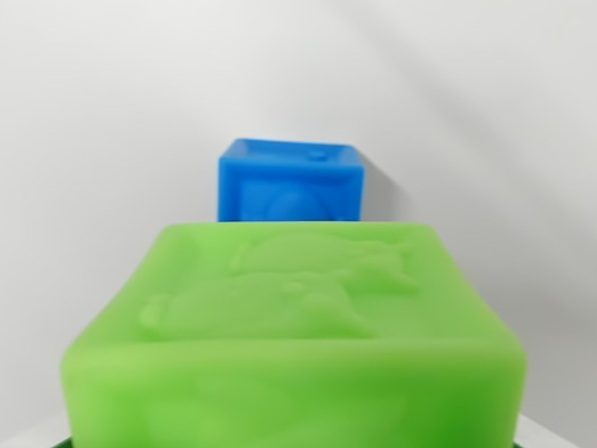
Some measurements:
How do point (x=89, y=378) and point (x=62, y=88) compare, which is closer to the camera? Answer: Point (x=89, y=378).
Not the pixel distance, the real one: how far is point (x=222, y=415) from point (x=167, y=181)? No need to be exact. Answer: 19 cm.
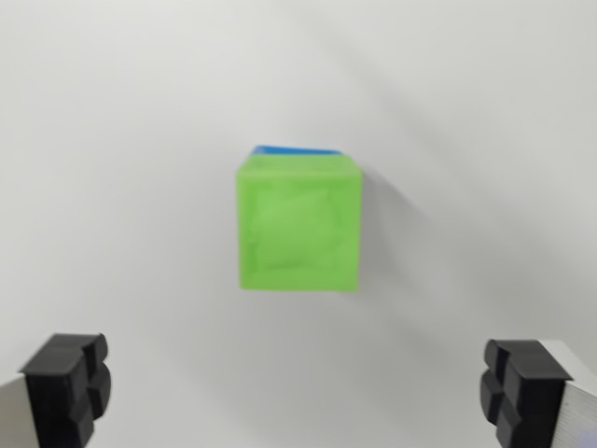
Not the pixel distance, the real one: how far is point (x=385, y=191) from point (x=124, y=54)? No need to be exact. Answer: 18 cm.
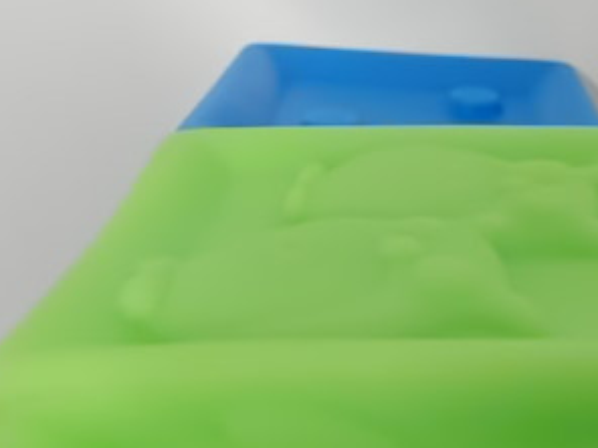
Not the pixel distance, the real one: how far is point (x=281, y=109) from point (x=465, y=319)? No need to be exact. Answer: 7 cm.
